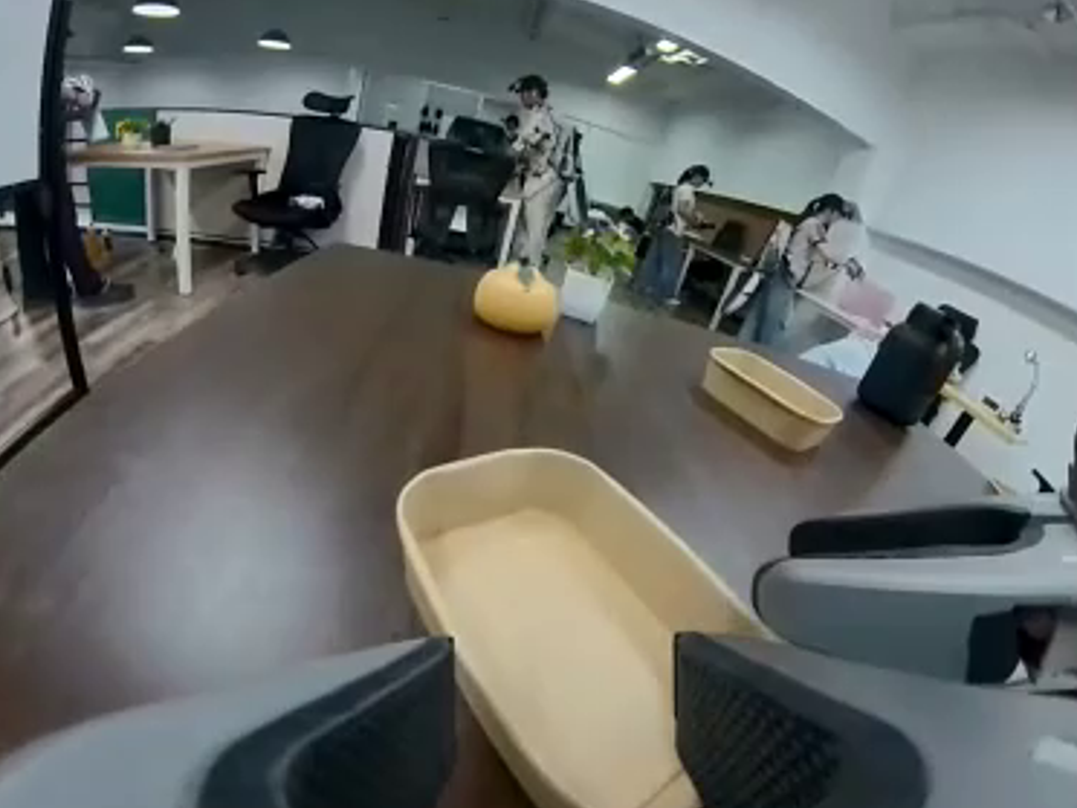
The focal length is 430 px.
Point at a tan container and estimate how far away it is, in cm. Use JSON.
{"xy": [774, 401], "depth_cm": 43.8}
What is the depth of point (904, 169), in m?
2.532
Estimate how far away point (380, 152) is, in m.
2.362
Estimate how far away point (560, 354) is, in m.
0.480
